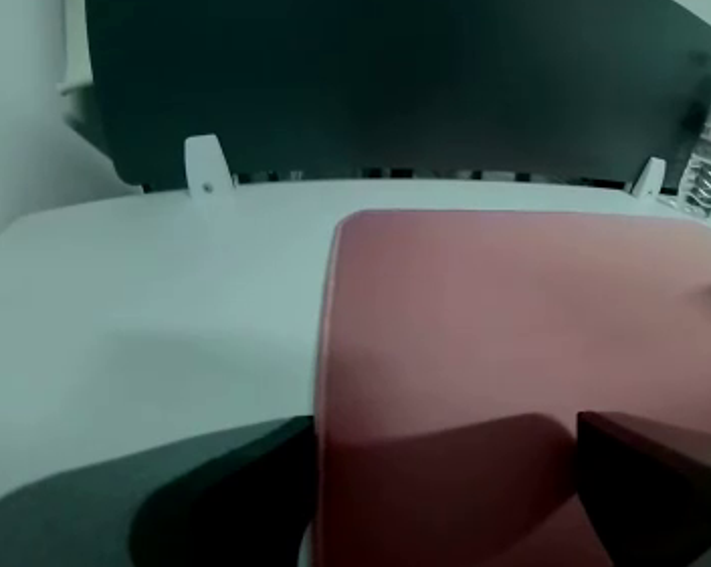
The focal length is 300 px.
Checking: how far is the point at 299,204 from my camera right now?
27.3 cm
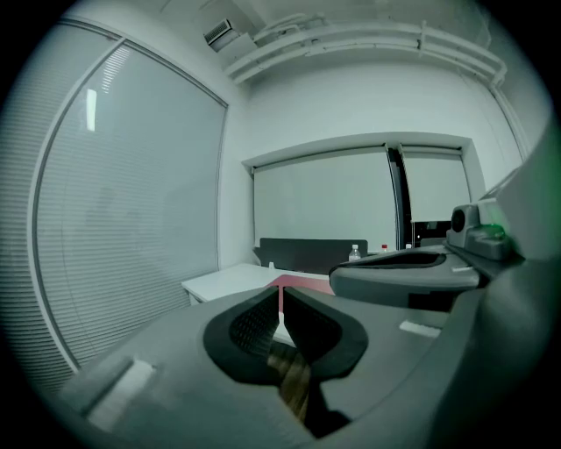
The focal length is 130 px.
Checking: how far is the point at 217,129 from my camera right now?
100.6 cm
